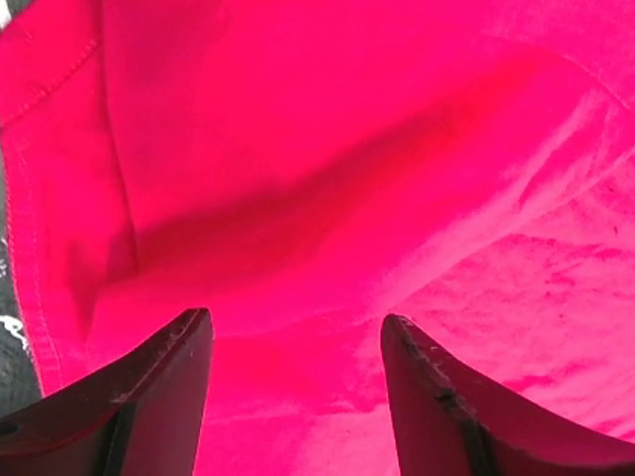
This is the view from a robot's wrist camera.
The nearer to the camera, of the spot at pixel 100,217 and the spot at pixel 12,443, is the spot at pixel 12,443.
The depth of the cloth at 423,106 is 199 millimetres.
Comparing how far the spot at pixel 519,62 and the spot at pixel 97,120 are from the camera, the nearer is the spot at pixel 97,120.
Between the spot at pixel 569,455 and the spot at pixel 240,219, the one lying at greater depth is the spot at pixel 240,219.
Measured point to point, the spot at pixel 100,217 and the cloth at 423,106 are 111 millimetres apart.
The real-world distance between the spot at pixel 240,219 and the spot at pixel 82,173 is approximately 51 millimetres.
From where the picture was taken, the spot at pixel 82,173 is about 177 millimetres away.
The distance from the spot at pixel 569,455 to the spot at pixel 519,62 is 167 millimetres.
